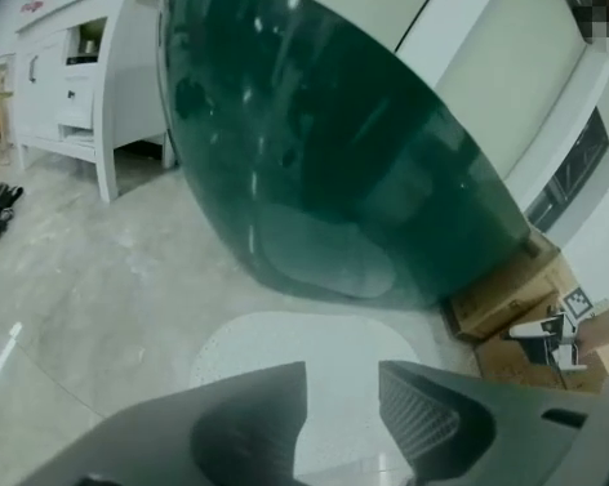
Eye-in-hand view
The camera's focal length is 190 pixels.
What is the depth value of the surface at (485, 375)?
approximately 0.484 m
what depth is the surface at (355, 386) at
approximately 0.383 m
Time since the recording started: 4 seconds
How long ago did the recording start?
The recording started 4 seconds ago.
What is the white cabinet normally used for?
Storing things
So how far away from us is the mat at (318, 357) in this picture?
approximately 0.429 m
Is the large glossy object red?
No, it's green.
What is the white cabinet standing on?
The white cabinet is standing on the floor.
